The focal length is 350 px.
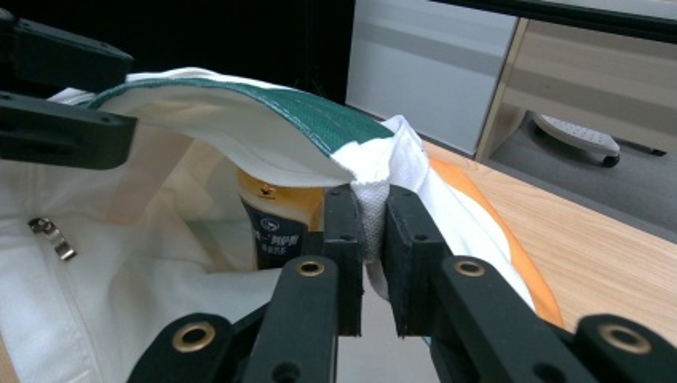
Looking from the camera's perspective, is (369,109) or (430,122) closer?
(430,122)

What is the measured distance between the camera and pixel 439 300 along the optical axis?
7.2 centimetres

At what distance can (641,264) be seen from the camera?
1.135ft

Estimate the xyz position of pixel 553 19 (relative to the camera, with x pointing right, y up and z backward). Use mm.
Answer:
(537, 427, -859)

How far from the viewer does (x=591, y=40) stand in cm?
109.1

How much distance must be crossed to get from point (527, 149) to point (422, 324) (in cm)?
186.2

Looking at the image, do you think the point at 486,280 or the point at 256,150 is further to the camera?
the point at 256,150

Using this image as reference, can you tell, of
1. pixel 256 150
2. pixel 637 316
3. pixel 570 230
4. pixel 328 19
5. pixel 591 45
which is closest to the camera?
pixel 256 150

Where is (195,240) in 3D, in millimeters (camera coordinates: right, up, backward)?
(-118, -41, -288)

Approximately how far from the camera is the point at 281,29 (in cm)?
121.1

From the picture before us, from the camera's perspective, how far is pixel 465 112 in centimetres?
143.3

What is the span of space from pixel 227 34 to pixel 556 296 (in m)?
1.111

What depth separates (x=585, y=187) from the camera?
1460 mm

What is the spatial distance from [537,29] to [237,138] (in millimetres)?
1344

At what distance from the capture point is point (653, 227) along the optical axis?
1.284 meters

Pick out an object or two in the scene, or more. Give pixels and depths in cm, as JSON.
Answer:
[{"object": "yellow bottle", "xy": [275, 216], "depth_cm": 22.1}]

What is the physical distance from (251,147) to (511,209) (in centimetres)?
34.6

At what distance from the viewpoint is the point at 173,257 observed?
0.877 feet
